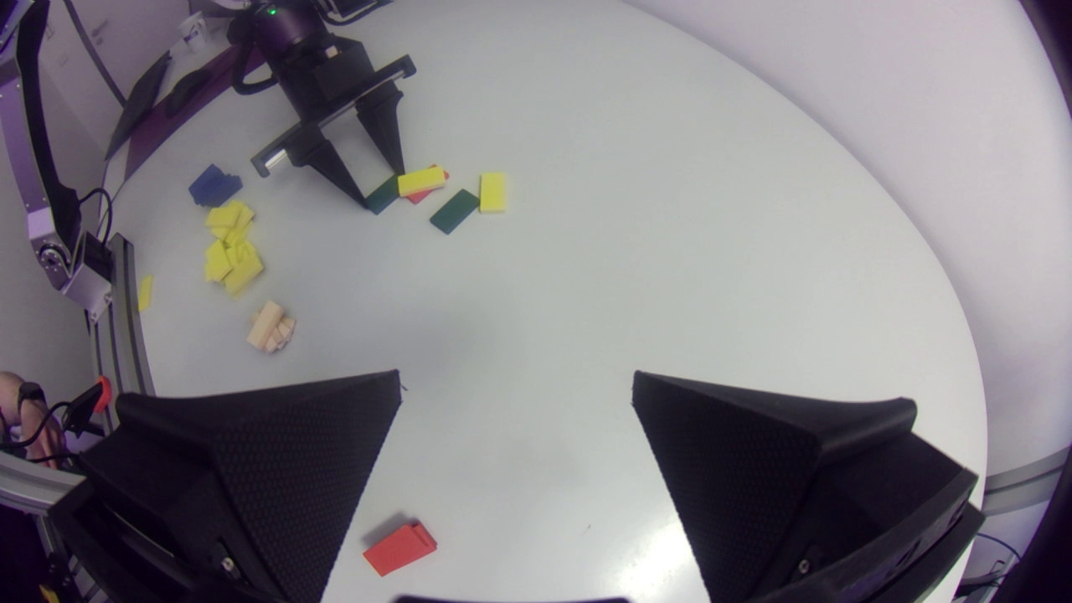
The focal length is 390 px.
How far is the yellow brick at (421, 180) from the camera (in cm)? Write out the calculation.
Actual size ≈ 4.3 cm
Opposite edges: (398, 186), (445, 174)
Size in the image = √((445 - 398)² + (186 - 174)²) = 49 px
Distance = focal length · actual size / size in the image = 390 · 4.3 / 49 = 34.2 cm
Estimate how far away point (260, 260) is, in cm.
30.2
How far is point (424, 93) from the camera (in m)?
0.40
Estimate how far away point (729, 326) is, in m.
0.28
